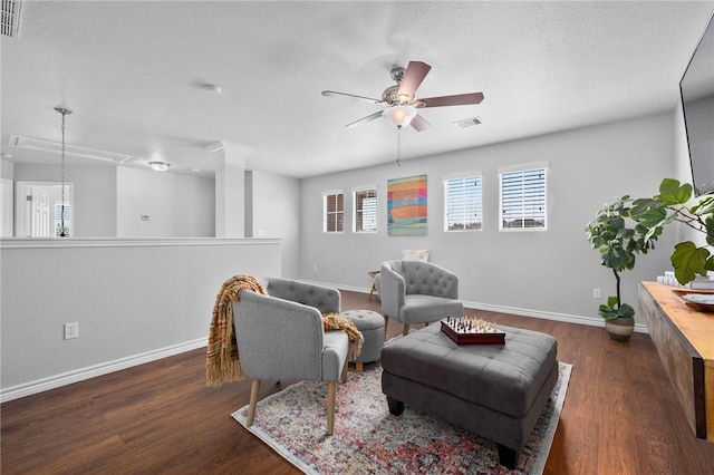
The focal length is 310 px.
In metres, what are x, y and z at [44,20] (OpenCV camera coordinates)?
(-2.02, -1.40, 2.01)

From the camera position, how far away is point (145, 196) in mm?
6504

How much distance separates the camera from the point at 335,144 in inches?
187

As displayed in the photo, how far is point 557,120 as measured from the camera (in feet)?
12.2

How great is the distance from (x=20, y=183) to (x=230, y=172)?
417 cm

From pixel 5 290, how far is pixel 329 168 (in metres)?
5.05

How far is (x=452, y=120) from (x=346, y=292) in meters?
3.92

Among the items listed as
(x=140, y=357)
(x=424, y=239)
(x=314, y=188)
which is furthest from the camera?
(x=314, y=188)

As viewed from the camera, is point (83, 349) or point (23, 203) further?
point (23, 203)

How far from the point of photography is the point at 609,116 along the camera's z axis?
11.7 ft

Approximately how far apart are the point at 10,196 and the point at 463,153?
786cm

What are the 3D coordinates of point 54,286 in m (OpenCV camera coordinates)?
(-2.31, 0.37, 2.38)

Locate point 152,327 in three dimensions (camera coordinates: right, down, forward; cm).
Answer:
(-192, 84, 291)

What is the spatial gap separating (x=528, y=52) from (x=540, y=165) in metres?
2.26

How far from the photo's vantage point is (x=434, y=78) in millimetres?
2721

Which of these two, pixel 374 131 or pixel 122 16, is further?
pixel 374 131

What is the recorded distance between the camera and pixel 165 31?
213 centimetres

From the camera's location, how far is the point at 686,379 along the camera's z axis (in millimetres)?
869

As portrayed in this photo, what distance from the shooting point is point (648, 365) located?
2.71 meters

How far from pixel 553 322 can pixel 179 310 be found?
14.6 ft

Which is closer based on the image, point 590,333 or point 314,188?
point 590,333

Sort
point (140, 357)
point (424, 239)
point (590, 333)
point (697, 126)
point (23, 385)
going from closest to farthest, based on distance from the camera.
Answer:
point (697, 126) < point (23, 385) < point (140, 357) < point (590, 333) < point (424, 239)

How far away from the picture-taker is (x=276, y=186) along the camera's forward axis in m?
7.10
